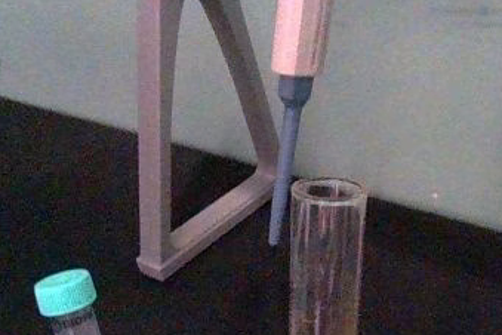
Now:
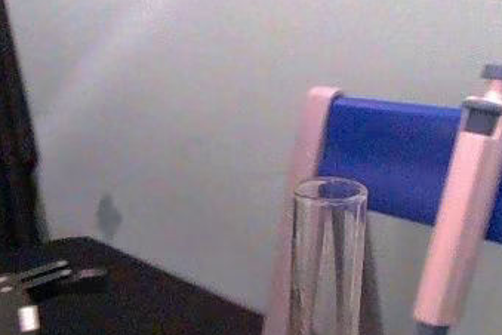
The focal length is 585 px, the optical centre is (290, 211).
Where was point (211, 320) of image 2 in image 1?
[106, 149]
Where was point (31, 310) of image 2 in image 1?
out of view
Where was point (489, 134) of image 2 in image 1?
out of view
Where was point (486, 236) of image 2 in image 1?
out of view
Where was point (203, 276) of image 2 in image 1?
[95, 108]
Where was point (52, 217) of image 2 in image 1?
out of view
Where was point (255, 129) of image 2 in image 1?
out of view
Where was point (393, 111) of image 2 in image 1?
out of view
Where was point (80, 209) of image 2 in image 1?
out of view
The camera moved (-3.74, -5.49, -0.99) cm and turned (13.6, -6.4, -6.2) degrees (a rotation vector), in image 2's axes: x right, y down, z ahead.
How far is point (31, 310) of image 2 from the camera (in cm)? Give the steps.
In image 1: out of view, so can't triangulate
Depth ≈ 38.0 cm
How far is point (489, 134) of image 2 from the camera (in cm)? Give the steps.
In image 1: out of view, so can't triangulate
Depth ≈ 28.6 cm
